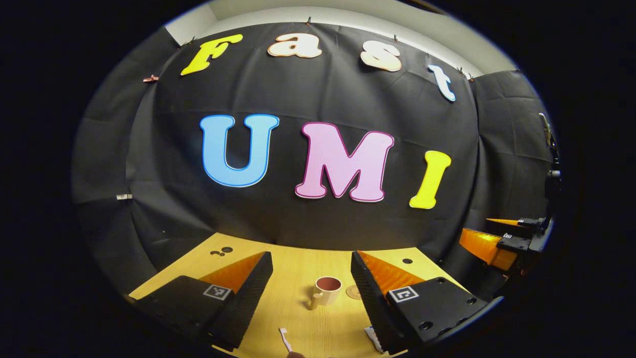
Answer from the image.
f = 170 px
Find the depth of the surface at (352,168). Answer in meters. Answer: Approx. 0.595 meters.
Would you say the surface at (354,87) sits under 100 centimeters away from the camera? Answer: Yes.
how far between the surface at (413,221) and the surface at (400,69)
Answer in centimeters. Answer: Approx. 79.6 centimeters.
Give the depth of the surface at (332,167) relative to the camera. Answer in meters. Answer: Approx. 0.591 meters.
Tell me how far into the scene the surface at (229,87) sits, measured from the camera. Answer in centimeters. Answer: Approx. 49.7 centimeters.
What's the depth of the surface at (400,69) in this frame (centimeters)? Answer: Approx. 49.9 centimeters.
